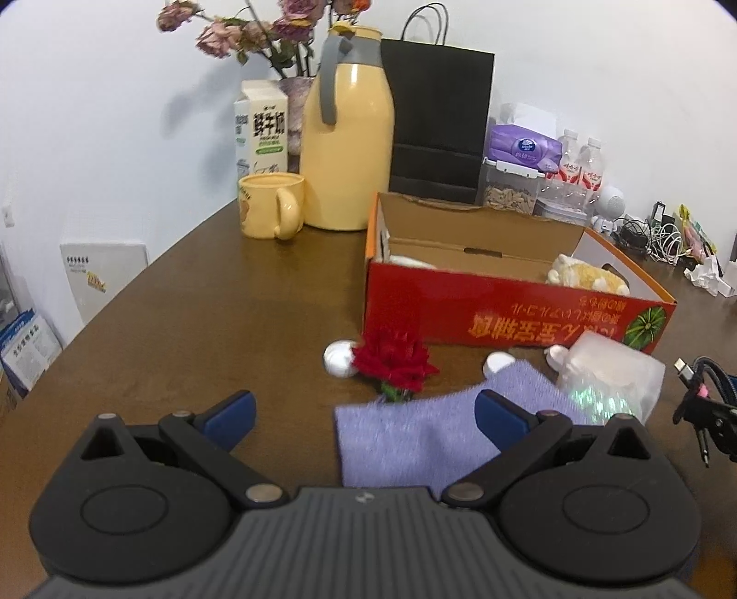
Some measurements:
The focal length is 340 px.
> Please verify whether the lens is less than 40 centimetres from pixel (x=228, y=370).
yes
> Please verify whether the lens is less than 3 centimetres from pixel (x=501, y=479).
no
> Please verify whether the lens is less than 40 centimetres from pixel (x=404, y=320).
yes
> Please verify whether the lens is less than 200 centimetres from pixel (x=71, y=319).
yes
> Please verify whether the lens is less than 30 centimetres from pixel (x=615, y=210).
no
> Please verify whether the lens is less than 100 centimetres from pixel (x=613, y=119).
yes
